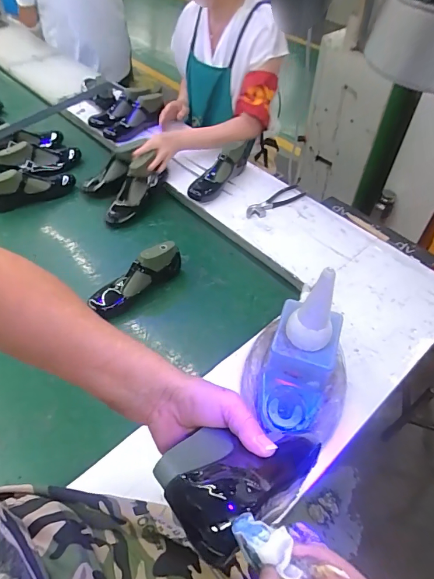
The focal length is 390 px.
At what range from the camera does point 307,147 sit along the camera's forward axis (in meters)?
1.927

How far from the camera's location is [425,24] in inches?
50.21

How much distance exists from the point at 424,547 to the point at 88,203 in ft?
4.946

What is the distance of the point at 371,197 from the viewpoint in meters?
1.847

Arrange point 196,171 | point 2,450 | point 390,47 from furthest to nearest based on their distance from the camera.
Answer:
point 390,47
point 196,171
point 2,450

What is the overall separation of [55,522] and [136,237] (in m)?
0.753

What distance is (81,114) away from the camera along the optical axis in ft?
4.727

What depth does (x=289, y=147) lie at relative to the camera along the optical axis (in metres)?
2.382

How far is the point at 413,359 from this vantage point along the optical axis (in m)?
0.744

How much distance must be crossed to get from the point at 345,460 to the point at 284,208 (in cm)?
95.0

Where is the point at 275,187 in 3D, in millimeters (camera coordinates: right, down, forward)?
(163, -282, 1090)

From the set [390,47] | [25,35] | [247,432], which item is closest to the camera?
[247,432]

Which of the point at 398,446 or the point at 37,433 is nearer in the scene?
the point at 37,433

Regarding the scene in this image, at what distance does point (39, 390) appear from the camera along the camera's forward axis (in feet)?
2.417

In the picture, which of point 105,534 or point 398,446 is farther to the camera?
point 398,446

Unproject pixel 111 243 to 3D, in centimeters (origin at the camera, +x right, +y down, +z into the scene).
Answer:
(-29.0, -12.6, 108.2)

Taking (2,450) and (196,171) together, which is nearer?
(2,450)

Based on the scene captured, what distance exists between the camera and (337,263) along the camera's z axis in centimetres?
90.1

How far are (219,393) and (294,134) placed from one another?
8.323 ft

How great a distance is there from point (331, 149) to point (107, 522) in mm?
1751

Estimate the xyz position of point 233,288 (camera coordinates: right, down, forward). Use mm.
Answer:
(39, -2, 912)

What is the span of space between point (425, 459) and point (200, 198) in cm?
126.8

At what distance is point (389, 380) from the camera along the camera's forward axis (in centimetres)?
71.0
